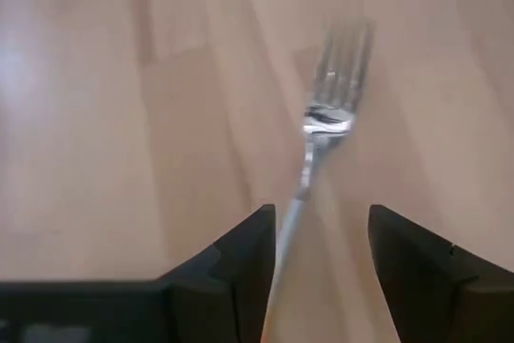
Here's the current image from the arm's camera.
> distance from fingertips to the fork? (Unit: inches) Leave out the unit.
2.9
